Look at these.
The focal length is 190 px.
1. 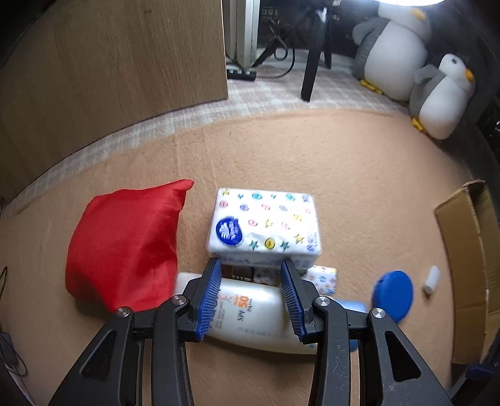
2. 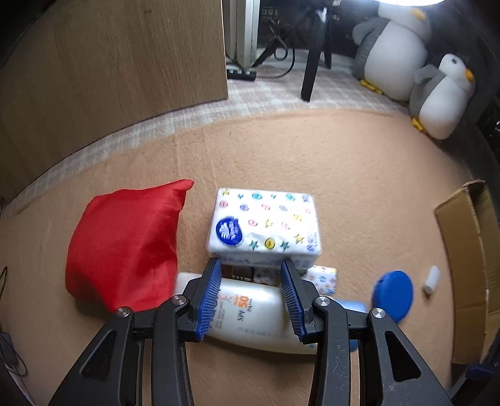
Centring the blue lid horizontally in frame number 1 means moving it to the left.
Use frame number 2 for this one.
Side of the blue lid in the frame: right.
